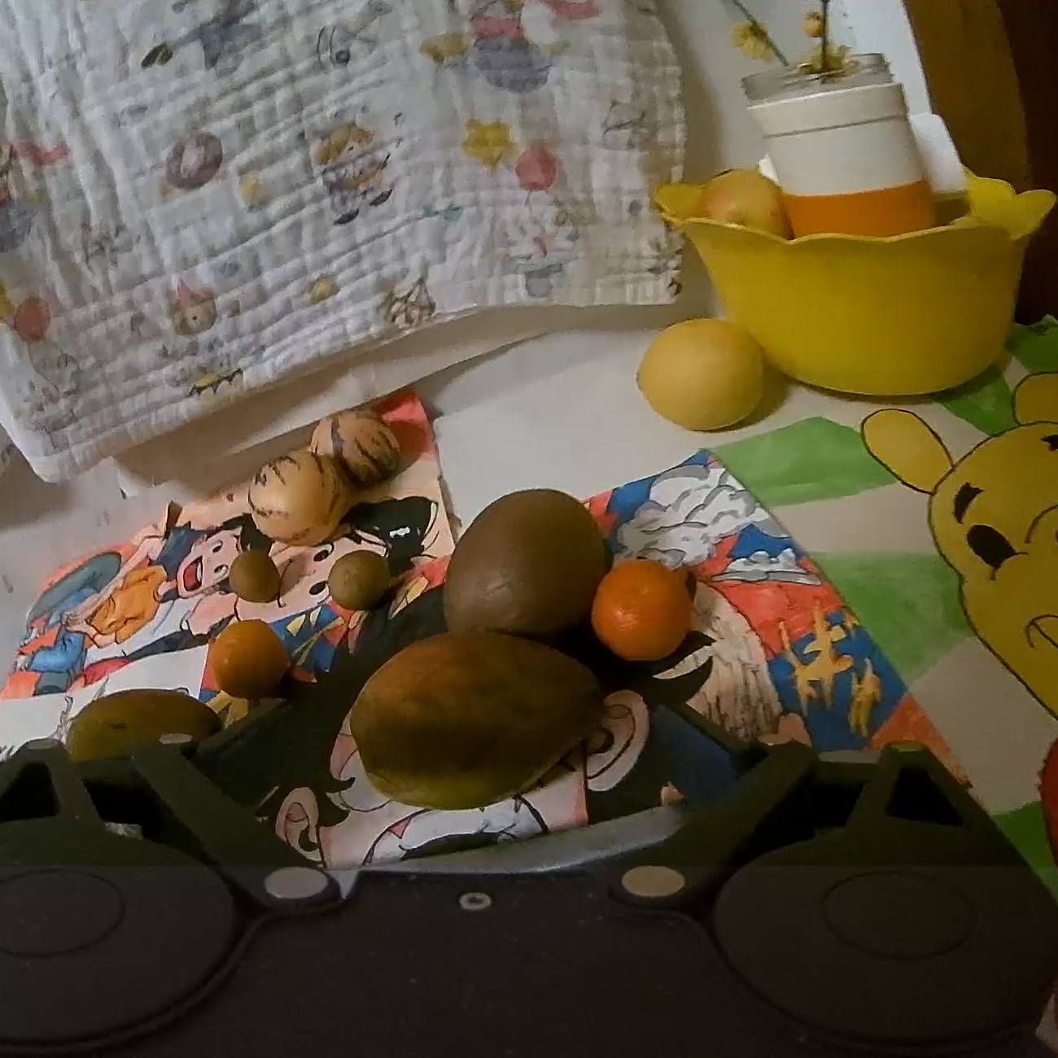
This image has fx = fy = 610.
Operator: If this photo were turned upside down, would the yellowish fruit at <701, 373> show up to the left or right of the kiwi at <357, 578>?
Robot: left
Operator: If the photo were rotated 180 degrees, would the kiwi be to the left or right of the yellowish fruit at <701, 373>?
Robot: right
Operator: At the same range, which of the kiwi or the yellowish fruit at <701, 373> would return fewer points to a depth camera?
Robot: the kiwi
